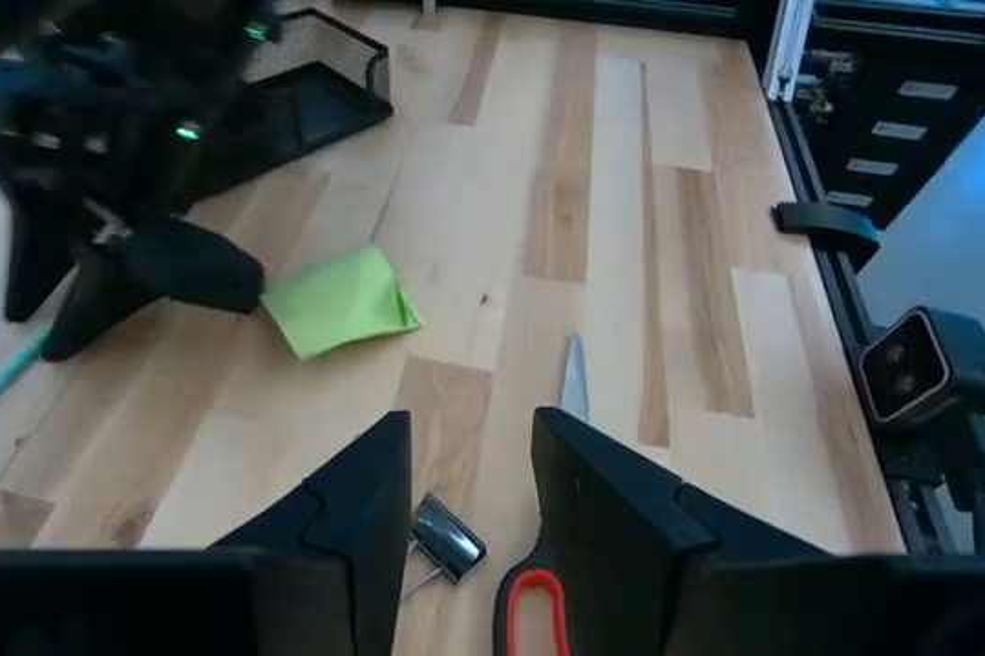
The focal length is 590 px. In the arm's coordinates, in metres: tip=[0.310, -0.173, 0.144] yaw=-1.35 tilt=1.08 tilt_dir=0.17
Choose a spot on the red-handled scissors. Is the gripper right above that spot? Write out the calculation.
Red-handled scissors: at (538, 594)
Spot straight below the gripper: (417, 652)
Error right in the image ≈ 0.048 m
Error up in the image ≈ 0.022 m
Image right, in the arm's axes = (cos(yaw), sin(yaw)) = (cos(-1.35), sin(-1.35)) = (0.219, -0.976)
Image up, in the arm's axes = (-sin(yaw), cos(yaw)) = (0.976, 0.219)
Move = error right × image right + error up × image up = 0.048 × (0.219, -0.976) + 0.022 × (0.976, 0.219) = (0.032, -0.042) m
Target = tip + move = (0.310, -0.173) + (0.032, -0.042) = (0.342, -0.215) m
Length of the move = √(0.032² + (-0.042)²) = 0.053 m
Lined up (within 0.02 m)? 0.053 ≥ 0.02, so no
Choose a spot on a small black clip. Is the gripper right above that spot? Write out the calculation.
Small black clip: at (446, 541)
Spot straight below the gripper: (417, 652)
Error right in the image ≈ 0.011 m
Error up in the image ≈ 0.040 m
Image right, in the arm's axes = (cos(yaw), sin(yaw)) = (cos(-1.35), sin(-1.35)) = (0.219, -0.976)
Image up, in the arm's axes = (-sin(yaw), cos(yaw)) = (0.976, 0.219)
Move = error right × image right + error up × image up = 0.011 × (0.219, -0.976) + 0.040 × (0.976, 0.219) = (0.041, -0.002) m
Target = tip + move = (0.310, -0.173) + (0.041, -0.002) = (0.351, -0.175) m
Length of the move = √(0.041² + (-0.002)²) = 0.041 m
Lined up (within 0.02 m)? 0.041 ≥ 0.02, so no
